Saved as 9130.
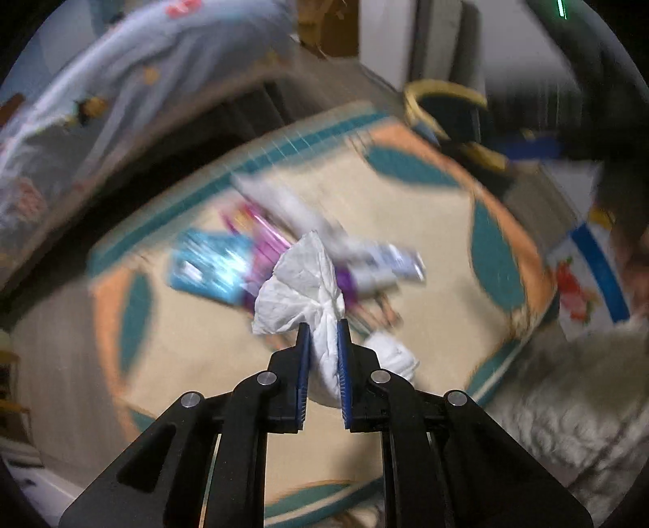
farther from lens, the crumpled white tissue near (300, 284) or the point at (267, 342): the point at (267, 342)
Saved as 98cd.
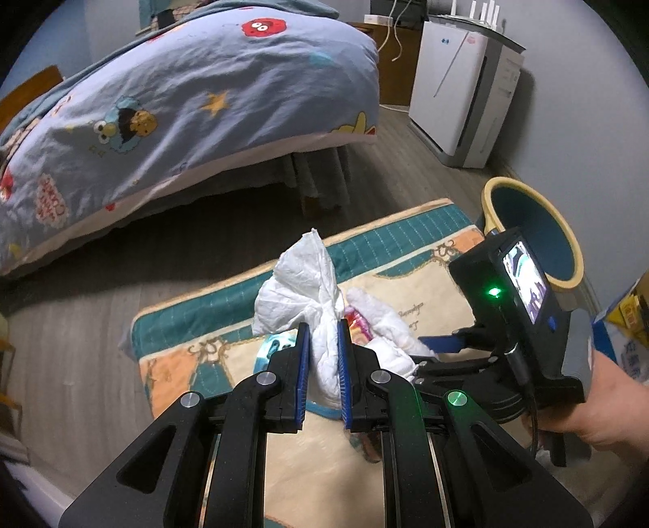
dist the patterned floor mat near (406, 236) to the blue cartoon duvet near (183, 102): 429 millimeters
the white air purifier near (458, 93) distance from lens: 618 millimeters
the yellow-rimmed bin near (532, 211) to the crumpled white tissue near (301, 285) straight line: 565 millimeters
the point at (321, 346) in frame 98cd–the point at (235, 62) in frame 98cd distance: 424 millimeters
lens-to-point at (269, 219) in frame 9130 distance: 240 millimeters
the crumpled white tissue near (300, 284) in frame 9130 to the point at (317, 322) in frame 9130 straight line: 21 millimeters
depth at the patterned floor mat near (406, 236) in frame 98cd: 332 millimeters
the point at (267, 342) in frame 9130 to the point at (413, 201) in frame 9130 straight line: 216 millimeters
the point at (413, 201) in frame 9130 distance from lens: 267 millimeters
